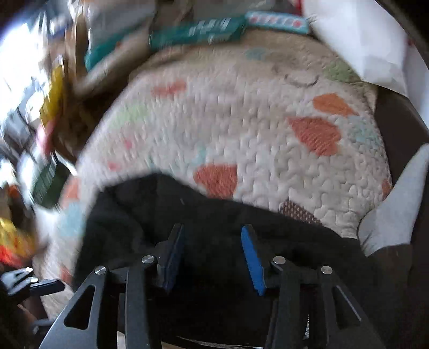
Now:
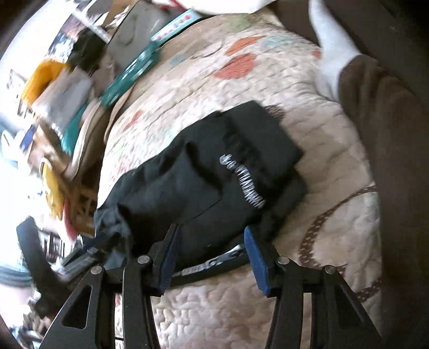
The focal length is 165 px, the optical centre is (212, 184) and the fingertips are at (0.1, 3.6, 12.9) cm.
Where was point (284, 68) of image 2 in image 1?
[354, 183]
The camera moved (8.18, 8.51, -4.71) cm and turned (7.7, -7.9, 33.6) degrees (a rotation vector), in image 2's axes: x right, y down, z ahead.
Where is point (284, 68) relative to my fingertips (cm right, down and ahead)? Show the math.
In image 1: (354, 183)
Lens distortion: too large to triangulate
Depth ≈ 19.8 cm
Right of the camera ≈ 11.7 cm
Down from the camera ≈ -18.7 cm
From the fingertips = (right, down, depth) - fingertips = (11.7, -18.7, 19.8) - (0.1, 3.6, 12.9) = (11.6, -22.3, 6.9) cm
Is that point where the fingertips would close? no
